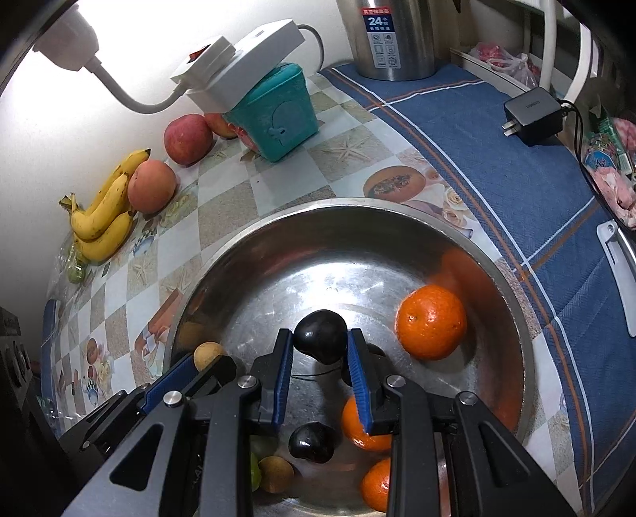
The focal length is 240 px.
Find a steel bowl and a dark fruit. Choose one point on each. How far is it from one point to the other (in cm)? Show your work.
Steel bowl: pixel (352, 257), depth ~ 16.3 cm
Dark fruit: pixel (321, 333), depth ~ 11.7 cm
Offset in the image plane ~ 4.5 cm
Depth offset = 16.3 - 11.7 = 4.6 cm
Straight-line distance = sqrt(offset in the image plane**2 + depth offset**2) = sqrt(4.5**2 + 4.6**2) = 6.4 cm
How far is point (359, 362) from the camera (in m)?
0.093
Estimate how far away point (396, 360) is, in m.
0.136
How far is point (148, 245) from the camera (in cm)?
24.9
